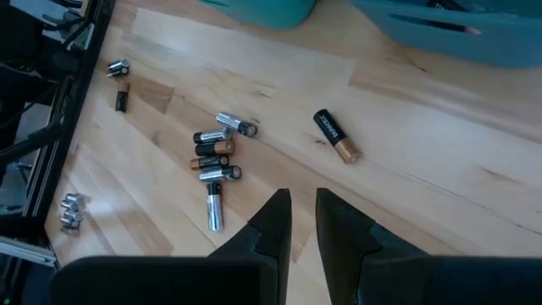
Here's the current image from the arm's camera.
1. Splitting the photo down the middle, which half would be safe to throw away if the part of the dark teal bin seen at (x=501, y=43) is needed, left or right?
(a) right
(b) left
(b) left
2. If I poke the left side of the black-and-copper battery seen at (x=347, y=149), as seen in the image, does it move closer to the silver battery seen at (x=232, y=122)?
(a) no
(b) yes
(a) no
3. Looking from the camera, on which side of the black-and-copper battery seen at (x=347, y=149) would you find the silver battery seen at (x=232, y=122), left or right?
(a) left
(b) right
(a) left
